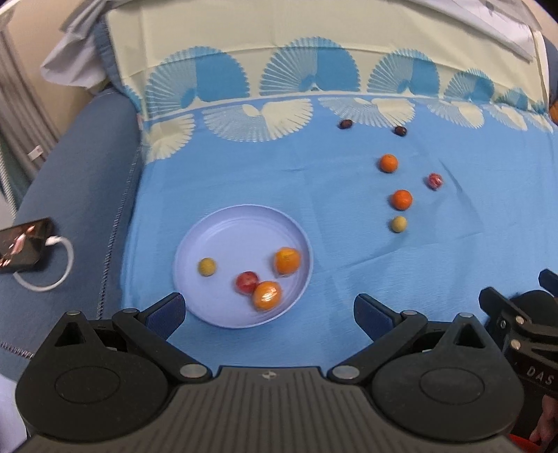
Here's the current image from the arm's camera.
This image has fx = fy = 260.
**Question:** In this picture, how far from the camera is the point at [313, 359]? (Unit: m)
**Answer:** 0.290 m

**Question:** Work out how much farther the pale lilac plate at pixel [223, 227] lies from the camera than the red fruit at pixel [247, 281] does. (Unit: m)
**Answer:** 0.074 m

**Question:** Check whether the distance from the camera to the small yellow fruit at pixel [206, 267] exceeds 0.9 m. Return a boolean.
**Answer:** false

